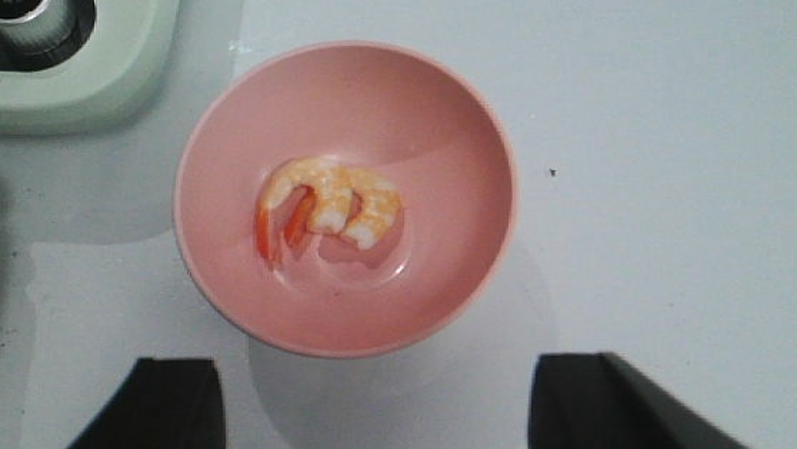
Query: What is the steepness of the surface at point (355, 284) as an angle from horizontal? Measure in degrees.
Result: 0
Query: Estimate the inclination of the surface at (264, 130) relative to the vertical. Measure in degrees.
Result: 24
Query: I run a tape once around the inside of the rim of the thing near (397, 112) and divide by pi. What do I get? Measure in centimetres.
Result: 12.7
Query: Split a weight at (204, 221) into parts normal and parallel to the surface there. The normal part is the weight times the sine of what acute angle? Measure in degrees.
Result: 21
